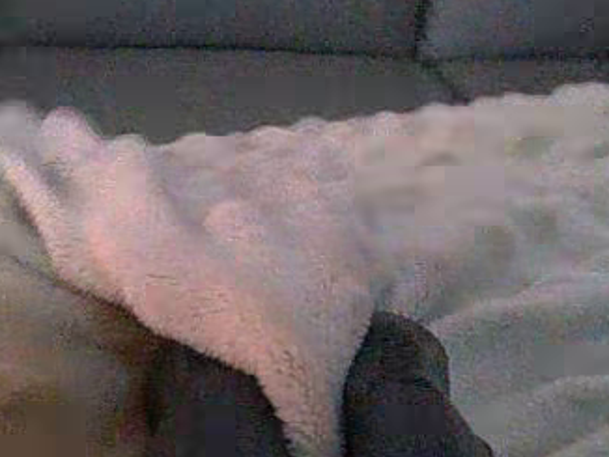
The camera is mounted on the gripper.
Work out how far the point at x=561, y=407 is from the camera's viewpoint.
0.110 metres
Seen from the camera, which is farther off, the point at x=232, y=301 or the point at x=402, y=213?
The point at x=402, y=213
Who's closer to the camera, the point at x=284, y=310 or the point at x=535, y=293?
The point at x=284, y=310
